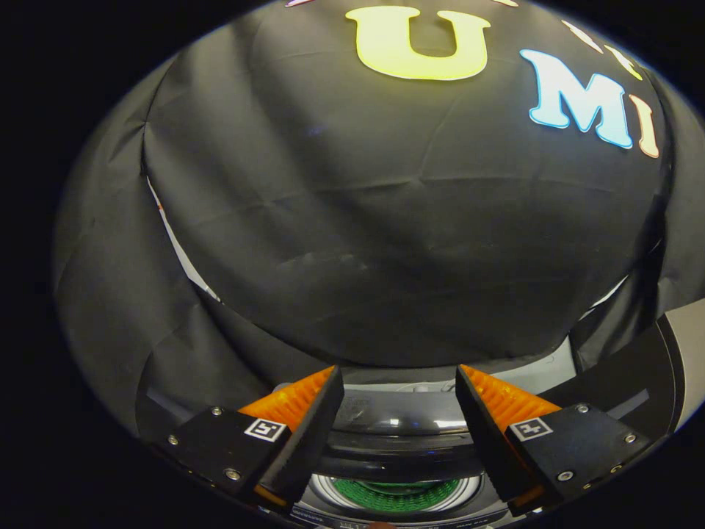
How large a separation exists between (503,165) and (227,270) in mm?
683

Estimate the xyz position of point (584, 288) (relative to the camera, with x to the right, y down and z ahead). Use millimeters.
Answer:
(825, 91, 561)

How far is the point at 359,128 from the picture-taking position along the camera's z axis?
1.284ft

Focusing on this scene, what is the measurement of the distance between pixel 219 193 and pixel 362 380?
948 mm

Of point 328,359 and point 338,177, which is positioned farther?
point 328,359

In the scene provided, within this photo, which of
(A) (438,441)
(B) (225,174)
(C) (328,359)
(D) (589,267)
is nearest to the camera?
(A) (438,441)

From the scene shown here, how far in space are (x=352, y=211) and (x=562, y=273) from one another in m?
0.669

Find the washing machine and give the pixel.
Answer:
(399,448)

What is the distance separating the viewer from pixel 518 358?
87.0 cm

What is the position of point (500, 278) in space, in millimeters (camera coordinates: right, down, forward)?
(408, 41, 578)

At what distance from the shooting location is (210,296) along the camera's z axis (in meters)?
0.555

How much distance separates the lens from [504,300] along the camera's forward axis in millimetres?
630

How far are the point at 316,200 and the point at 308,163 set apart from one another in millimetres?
90

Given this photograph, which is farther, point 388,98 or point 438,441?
point 388,98

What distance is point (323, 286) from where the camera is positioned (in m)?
0.600

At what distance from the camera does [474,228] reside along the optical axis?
499 mm

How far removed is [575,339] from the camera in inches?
30.60

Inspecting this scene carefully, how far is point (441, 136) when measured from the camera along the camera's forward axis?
38.9 centimetres
